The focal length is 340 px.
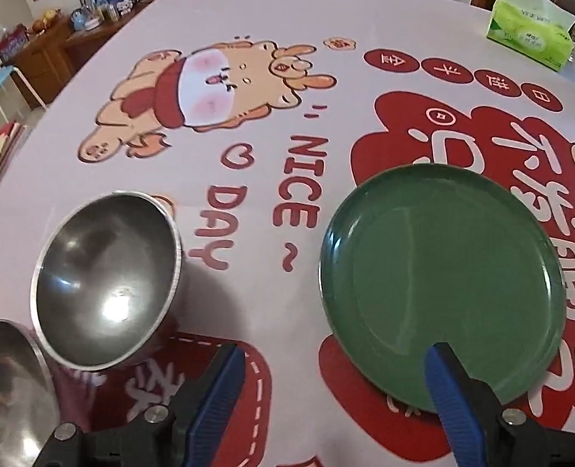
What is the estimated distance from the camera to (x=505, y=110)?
11.71 inches

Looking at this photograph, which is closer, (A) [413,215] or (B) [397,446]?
(B) [397,446]

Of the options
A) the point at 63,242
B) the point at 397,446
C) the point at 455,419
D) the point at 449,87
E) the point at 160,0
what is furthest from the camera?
the point at 160,0

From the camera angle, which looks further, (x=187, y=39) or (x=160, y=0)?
(x=160, y=0)

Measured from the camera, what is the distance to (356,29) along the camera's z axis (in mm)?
389

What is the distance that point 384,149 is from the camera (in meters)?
0.271

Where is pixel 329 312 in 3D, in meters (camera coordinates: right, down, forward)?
(0.024, 0.045, 0.189)

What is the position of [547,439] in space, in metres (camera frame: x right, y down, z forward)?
(0.060, 0.048, 0.050)

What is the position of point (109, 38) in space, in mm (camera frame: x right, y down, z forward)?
(-1052, -1125, 1492)

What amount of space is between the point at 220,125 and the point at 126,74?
0.214 meters

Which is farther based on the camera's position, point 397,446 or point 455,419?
point 397,446

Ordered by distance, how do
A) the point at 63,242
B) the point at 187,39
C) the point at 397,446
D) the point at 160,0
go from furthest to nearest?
the point at 160,0 → the point at 187,39 → the point at 63,242 → the point at 397,446

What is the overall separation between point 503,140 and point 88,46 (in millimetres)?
2178

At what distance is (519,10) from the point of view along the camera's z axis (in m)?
0.332

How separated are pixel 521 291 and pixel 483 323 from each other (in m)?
0.040

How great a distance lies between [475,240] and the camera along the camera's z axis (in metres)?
0.212

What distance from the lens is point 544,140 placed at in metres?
0.274

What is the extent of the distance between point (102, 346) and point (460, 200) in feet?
0.862

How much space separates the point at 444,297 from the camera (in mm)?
197

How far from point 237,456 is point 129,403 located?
0.264 ft

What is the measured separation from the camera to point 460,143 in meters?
0.272

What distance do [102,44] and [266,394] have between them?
211.9 cm

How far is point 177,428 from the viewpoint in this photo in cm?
7.1
